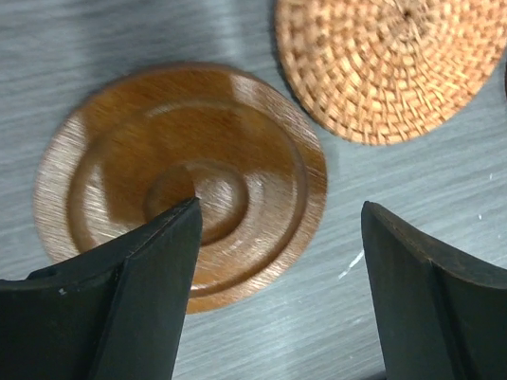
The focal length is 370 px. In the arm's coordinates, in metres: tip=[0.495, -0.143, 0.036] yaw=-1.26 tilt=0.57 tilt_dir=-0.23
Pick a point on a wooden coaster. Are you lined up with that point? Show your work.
Wooden coaster: pixel (172, 134)
Going straight down, the gripper lands at: (274, 198)
Offset right in the image ≈ -0.038 m
Offset up in the image ≈ 0.032 m
Image right, in the arm's axes = (cos(yaw), sin(yaw)) = (cos(-1.26), sin(-1.26)) = (0.306, -0.952)
Image up, in the arm's axes = (-sin(yaw), cos(yaw)) = (0.952, 0.306)
Move = offset right × image right + offset up × image up = -0.038 × (0.306, -0.952) + 0.032 × (0.952, 0.306) = (0.019, 0.046) m
Target = tip + move = (0.495, -0.143) + (0.019, 0.046) = (0.514, -0.097) m
Distance to move = √(0.019² + 0.046²) = 0.050 m
Lined up (within 0.02 m)? 0.050 ≥ 0.02, so no
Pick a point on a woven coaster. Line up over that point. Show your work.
Woven coaster: pixel (395, 25)
Going straight down, the gripper lands at: (274, 198)
Offset right in the image ≈ 0.048 m
Offset up in the image ≈ 0.069 m
Image right, in the arm's axes = (cos(yaw), sin(yaw)) = (cos(-1.26), sin(-1.26)) = (0.306, -0.952)
Image up, in the arm's axes = (-sin(yaw), cos(yaw)) = (0.952, 0.306)
Move = offset right × image right + offset up × image up = 0.048 × (0.306, -0.952) + 0.069 × (0.952, 0.306) = (0.080, -0.025) m
Target = tip + move = (0.495, -0.143) + (0.080, -0.025) = (0.575, -0.168) m
Distance to move = √(0.080² + (-0.025)²) = 0.084 m
Lined up to begin with (within 0.02 m)? 0.084 ≥ 0.02, so no
